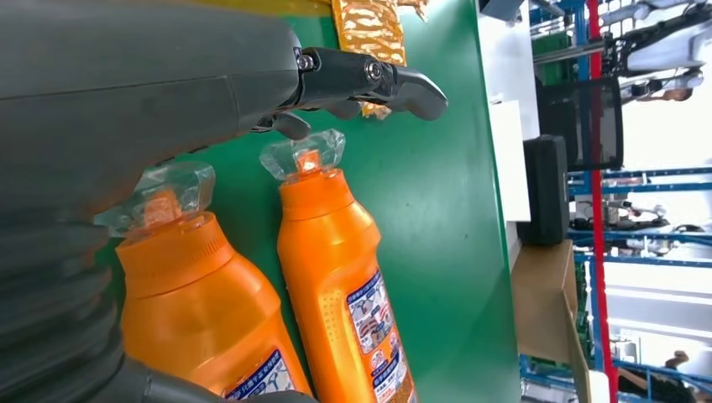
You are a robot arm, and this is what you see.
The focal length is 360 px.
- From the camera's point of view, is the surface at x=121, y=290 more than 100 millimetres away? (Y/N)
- Y
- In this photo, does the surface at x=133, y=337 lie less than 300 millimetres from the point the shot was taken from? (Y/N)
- Y
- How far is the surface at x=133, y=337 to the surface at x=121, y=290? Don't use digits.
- thirty millimetres
